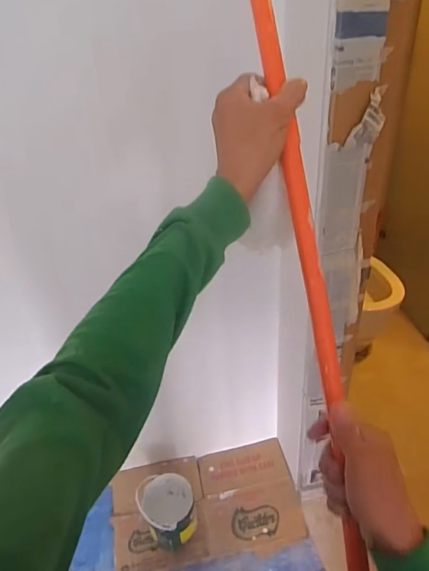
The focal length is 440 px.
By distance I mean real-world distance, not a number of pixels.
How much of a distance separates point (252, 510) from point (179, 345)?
644 millimetres

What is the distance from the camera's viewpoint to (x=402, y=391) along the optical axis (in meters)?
2.006

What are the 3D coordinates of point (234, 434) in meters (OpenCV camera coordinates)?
(0.077, 0.565, 1.686)

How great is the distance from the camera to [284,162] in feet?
1.414

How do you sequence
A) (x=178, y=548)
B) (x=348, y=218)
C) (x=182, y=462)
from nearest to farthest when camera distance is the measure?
(x=348, y=218), (x=178, y=548), (x=182, y=462)

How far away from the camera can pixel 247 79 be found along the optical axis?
0.426 meters

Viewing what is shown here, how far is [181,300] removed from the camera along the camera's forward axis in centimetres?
40.8

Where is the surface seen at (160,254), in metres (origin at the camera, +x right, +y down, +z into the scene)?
(-0.050, -0.029, 0.412)

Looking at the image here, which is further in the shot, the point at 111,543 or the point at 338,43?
the point at 111,543

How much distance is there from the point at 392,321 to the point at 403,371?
24.8 centimetres

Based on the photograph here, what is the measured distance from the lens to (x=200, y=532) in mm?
1531

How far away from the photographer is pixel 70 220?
1.567m

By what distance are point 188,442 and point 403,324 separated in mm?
1179

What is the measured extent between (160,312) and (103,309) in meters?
0.050

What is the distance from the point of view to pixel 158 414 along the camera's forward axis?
1.637 metres

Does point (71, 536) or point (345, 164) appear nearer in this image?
point (71, 536)

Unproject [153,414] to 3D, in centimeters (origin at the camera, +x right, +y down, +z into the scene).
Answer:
(-22.3, 47.3, 162.9)

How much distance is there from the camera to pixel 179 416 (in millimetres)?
1650

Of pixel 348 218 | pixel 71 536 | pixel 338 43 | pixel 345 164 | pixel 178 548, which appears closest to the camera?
pixel 71 536

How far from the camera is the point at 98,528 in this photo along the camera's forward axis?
1.549 meters

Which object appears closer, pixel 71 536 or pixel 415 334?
pixel 71 536

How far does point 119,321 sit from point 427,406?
74.44 inches

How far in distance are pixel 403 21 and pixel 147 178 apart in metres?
1.489
